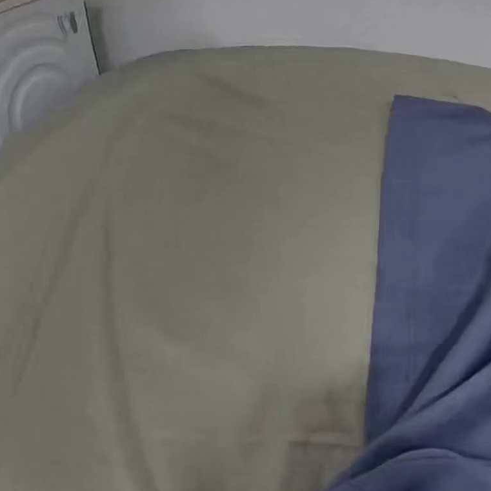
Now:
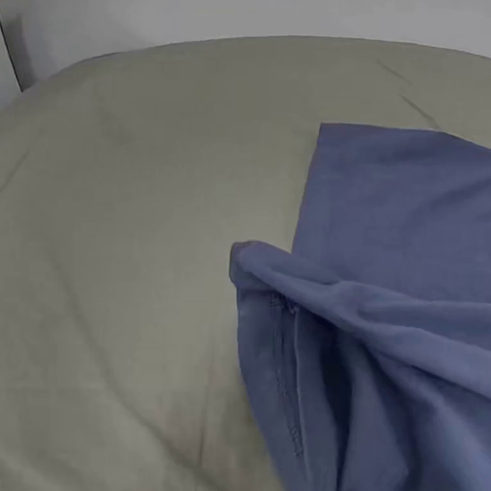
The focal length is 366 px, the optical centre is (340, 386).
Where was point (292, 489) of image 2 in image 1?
[402, 239]
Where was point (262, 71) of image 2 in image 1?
[335, 68]
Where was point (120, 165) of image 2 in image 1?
[244, 107]
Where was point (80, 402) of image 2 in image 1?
[245, 201]
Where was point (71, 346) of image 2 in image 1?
[234, 180]
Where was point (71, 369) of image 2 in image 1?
[236, 188]
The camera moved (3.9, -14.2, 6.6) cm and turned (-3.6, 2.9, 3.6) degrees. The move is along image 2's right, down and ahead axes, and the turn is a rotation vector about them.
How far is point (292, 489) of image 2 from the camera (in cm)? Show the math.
In image 1: (402, 239)
Lens distortion: too large to triangulate
Estimated depth ≈ 13.6 cm
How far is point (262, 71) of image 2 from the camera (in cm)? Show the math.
In image 1: (335, 68)
Lens distortion: too large to triangulate
Estimated depth ≈ 36.0 cm
